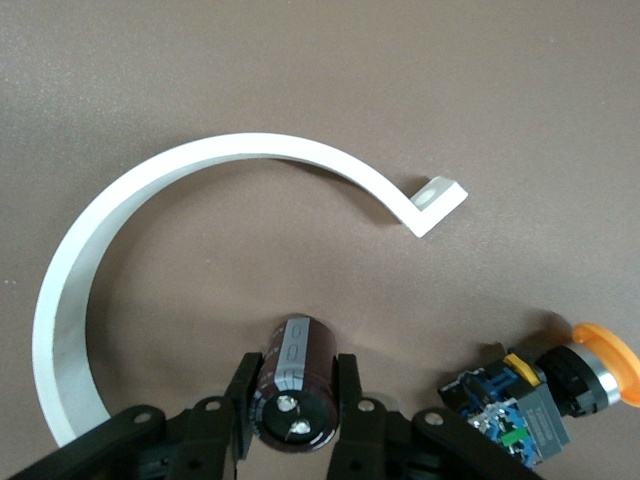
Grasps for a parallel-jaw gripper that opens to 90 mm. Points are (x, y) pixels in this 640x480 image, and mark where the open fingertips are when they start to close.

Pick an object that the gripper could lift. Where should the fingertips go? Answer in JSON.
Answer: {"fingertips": [[156, 130], [204, 204]]}

